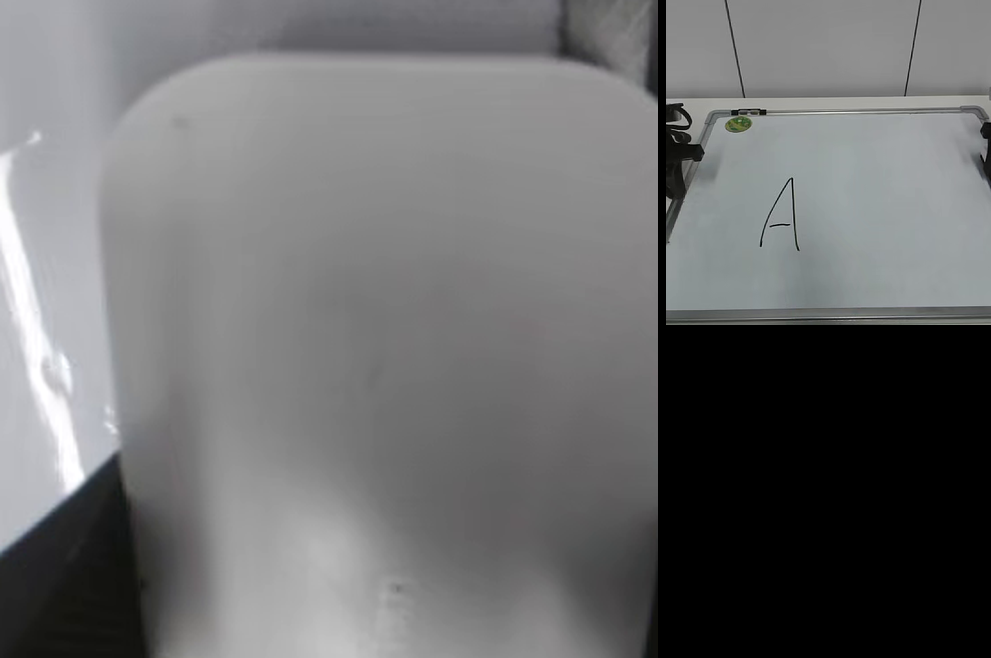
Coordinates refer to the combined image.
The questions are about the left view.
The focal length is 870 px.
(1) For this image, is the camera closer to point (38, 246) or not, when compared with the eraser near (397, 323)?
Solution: No
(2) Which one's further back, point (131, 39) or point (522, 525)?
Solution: Point (131, 39)
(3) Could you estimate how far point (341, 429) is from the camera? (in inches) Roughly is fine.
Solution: 4 inches
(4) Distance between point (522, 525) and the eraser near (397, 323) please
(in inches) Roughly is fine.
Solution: 1 inch
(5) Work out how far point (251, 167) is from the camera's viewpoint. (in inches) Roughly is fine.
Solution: 4 inches
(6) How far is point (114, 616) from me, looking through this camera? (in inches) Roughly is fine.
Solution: 4 inches
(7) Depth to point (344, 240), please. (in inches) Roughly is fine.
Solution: 4 inches
